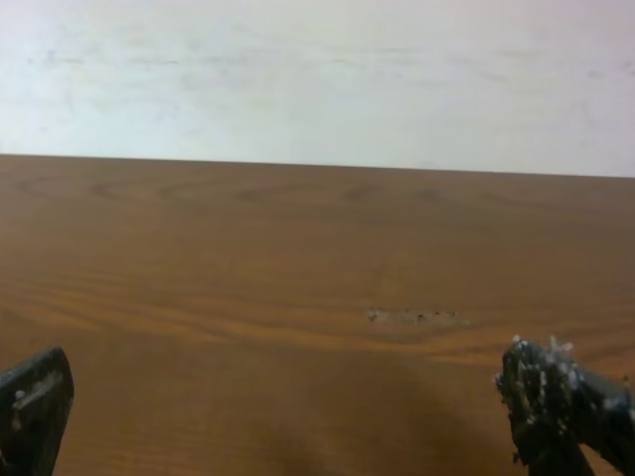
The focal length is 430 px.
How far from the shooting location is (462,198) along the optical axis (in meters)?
0.53

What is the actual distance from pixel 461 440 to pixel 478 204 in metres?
0.31

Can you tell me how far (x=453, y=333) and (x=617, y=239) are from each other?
0.24m

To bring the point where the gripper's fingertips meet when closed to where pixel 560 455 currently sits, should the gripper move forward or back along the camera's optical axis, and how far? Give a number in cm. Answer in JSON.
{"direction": "back", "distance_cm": 1.9}

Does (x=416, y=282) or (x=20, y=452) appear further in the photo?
(x=416, y=282)

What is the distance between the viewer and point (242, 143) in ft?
1.93

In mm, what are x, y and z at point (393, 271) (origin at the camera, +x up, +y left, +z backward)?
(-31, -69, -401)

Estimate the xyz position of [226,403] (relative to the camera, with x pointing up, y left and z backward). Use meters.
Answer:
(-0.109, 0.059, -0.276)

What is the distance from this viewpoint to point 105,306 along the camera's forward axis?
1.144 feet

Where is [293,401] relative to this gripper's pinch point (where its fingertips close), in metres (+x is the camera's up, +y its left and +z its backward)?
(-0.073, 0.007, -0.187)

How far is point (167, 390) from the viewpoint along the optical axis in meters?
0.28

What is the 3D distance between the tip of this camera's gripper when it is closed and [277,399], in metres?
0.20

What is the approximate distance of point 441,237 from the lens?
0.45 meters

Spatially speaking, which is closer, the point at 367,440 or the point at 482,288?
the point at 367,440

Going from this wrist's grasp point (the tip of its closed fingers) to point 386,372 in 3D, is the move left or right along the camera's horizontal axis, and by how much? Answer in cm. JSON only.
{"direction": "right", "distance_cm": 5.7}

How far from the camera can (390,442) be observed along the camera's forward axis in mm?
260

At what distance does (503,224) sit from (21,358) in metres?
0.47

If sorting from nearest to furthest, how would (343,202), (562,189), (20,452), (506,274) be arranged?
(20,452) → (506,274) → (343,202) → (562,189)

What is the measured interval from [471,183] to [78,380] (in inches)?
19.03

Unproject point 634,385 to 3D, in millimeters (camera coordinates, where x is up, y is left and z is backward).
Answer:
(-98, -210, -304)

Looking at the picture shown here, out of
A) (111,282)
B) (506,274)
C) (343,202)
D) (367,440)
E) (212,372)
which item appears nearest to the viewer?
(367,440)

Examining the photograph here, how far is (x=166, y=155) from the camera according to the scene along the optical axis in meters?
0.60

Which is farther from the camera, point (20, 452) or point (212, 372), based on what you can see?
point (212, 372)

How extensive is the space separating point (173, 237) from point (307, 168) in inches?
8.74

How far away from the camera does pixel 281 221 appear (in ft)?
1.55

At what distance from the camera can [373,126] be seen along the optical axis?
564 mm

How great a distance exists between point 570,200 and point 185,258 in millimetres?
444
